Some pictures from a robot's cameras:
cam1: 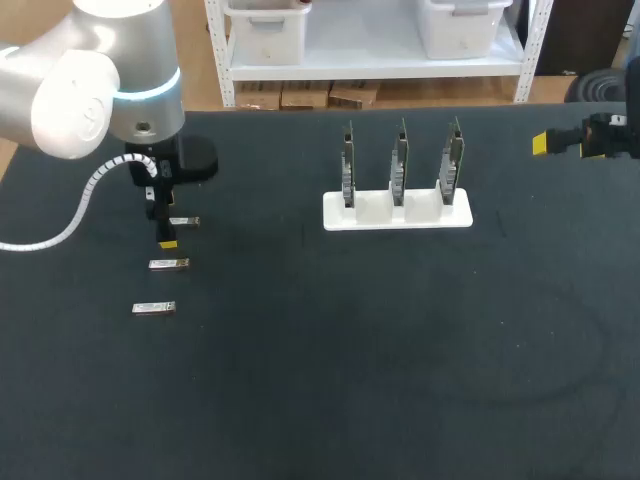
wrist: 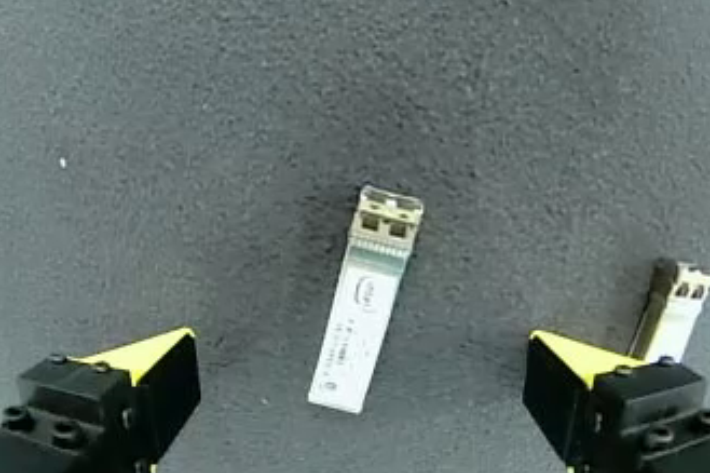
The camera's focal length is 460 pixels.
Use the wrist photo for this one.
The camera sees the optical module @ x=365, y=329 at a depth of 10 centimeters.
